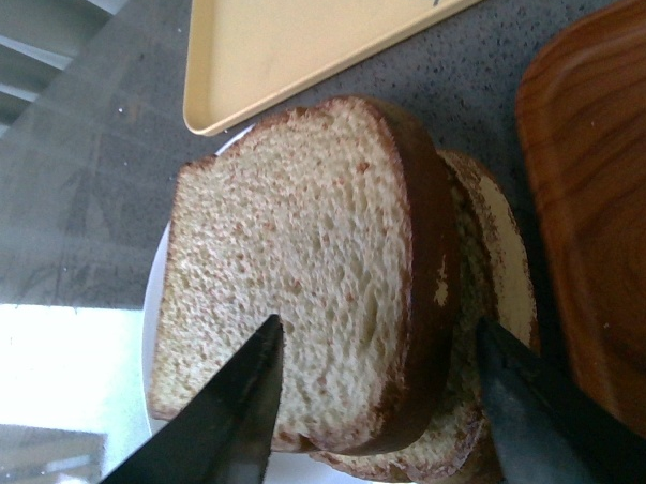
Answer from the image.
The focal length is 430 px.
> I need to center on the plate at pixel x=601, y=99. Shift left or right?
right
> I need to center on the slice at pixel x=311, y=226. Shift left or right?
left
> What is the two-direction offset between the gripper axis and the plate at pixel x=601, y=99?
right: 82 mm, then up: 36 mm
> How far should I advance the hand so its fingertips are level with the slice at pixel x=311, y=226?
~32 mm
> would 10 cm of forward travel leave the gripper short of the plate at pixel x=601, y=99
no
